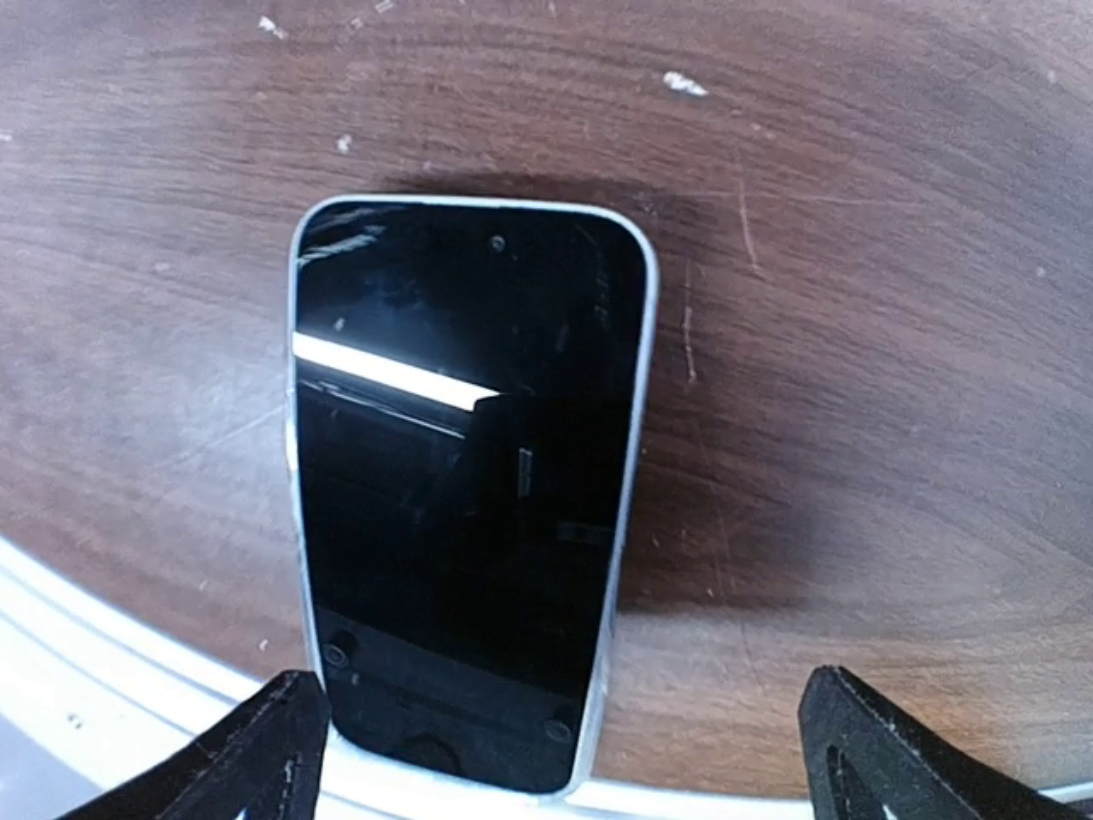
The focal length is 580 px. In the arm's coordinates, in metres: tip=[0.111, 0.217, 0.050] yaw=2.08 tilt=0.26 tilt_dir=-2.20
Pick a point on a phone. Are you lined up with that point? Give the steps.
Phone: at (472, 340)
Going straight down, the gripper lands at: (577, 638)
Gap right in the picture ≈ -0.018 m
Gap up in the picture ≈ 0.064 m
Picture right, in the arm's axes = (cos(yaw), sin(yaw)) = (cos(2.08), sin(2.08)) = (-0.487, 0.873)
Picture up, in the arm's axes = (-sin(yaw), cos(yaw)) = (-0.873, -0.487)
Move = gap right × picture right + gap up × picture up = -0.018 × (-0.487, 0.873) + 0.064 × (-0.873, -0.487) = (-0.047, -0.047) m
New position = tip + move = (0.111, 0.217) + (-0.047, -0.047) = (0.064, 0.170) m
Distance to move = √((-0.047)² + (-0.047)²) = 0.066 m
Lined up (within 0.02 m)? 0.066 ≥ 0.02, so no
